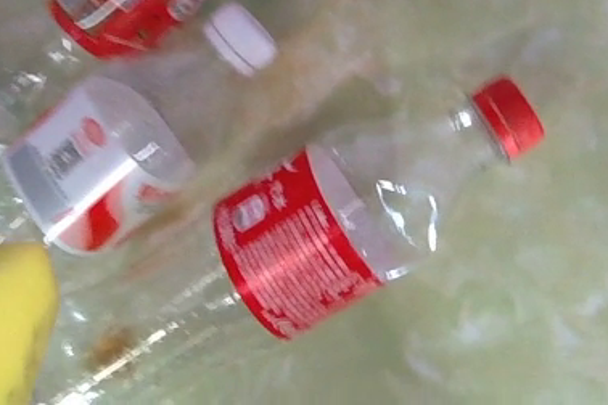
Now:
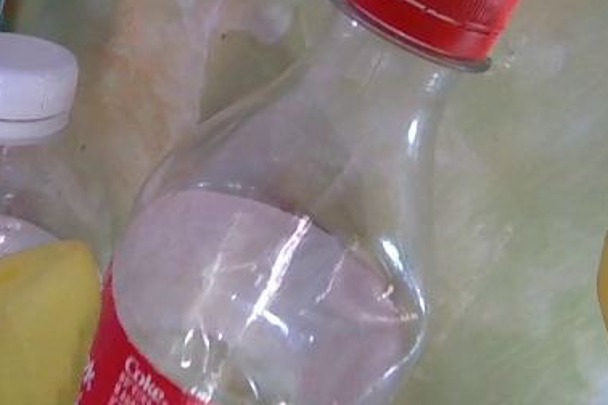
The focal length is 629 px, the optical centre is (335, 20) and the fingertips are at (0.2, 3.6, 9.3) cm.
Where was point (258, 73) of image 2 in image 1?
[365, 105]
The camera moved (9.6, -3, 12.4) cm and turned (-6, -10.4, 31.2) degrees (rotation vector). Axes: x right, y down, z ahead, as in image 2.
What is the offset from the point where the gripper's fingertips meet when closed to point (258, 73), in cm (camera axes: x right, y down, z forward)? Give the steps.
Match in image 1: (365, 105)
Lens distortion: small
Corrected for the turn = (365, 105) rotated by (6, 10.4, -31.2) degrees = (499, -16)
Shift in x = 499 - 258 = 241 px
Pixels from centre = 499 - 335 = 164 px
Depth = (focal length * move right - pixels from centre * move ahead) / shift = (629 * 9.6 - 164 * 12.4) / 241 = (6038.4 - 2033.6) / 241 = 4004.8 / 241 = 16.6 cm
Right of the camera = (x - centre x) * depth / focal length = (258 - 335) * 16.6 / 629 = -2.0 cm
Down from the camera = (y - centre y) * depth / focal length = (73 - 20) * 16.6 / 629 = 1.4 cm
From the fingertips = (right, down, depth) - fingertips = (-2.0, 1.4, 16.6) - (0.2, 3.6, 9.3) = (-2.2, -2.2, 7.3) cm
Between the fingers? no
